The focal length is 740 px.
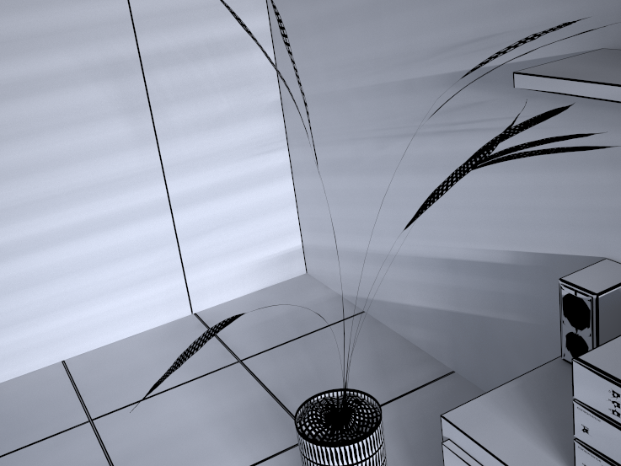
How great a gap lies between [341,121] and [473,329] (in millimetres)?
956

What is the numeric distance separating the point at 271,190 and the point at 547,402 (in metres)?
1.93

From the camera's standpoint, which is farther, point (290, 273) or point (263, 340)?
point (290, 273)

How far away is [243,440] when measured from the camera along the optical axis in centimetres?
254

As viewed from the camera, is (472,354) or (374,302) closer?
(472,354)

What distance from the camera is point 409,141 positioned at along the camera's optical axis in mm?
2554

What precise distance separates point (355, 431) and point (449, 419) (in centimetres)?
23

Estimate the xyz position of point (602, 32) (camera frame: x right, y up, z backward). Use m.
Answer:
(0.68, 0.47, -1.72)

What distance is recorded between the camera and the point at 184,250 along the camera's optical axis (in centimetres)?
334

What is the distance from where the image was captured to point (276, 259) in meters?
3.58

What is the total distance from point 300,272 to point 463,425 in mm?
1975

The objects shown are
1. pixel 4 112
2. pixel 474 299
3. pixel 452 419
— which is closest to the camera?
pixel 452 419

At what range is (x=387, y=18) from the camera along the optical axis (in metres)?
2.45

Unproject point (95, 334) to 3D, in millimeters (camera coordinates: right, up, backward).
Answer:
(-930, -435, -3241)

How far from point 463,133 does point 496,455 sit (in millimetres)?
1016

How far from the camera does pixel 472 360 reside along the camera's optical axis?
8.60 feet

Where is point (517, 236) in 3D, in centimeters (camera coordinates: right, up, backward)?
(61, -1, -221)

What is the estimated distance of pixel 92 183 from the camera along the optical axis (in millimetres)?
3051

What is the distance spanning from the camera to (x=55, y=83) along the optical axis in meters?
2.87

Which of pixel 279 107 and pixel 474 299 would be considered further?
pixel 279 107

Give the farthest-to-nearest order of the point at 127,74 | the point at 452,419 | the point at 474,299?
the point at 127,74 > the point at 474,299 > the point at 452,419

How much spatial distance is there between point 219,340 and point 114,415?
571 mm

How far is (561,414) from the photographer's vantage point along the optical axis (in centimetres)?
174
